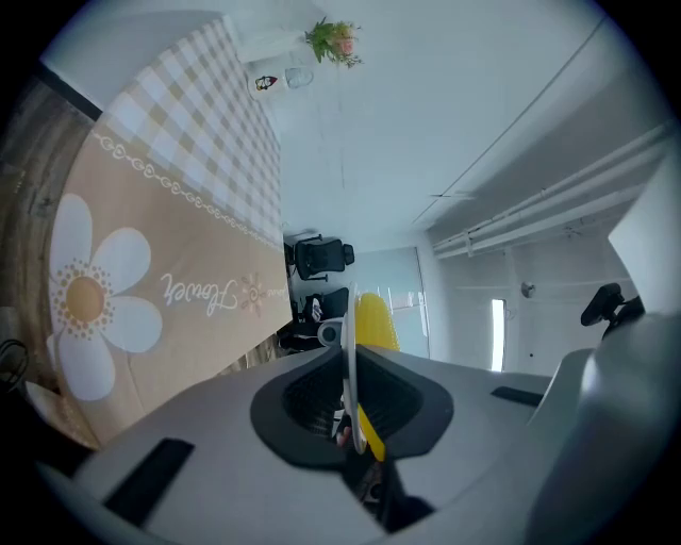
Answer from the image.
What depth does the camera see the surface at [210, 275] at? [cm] 23.1 centimeters
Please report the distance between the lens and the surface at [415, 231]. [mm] 2791 millimeters
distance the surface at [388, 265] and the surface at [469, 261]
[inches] 63.4 inches
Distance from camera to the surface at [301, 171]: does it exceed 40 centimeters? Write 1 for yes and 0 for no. 1
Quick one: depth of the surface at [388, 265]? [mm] 2743 millimeters
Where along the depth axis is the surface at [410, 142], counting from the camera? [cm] 79.6 centimeters
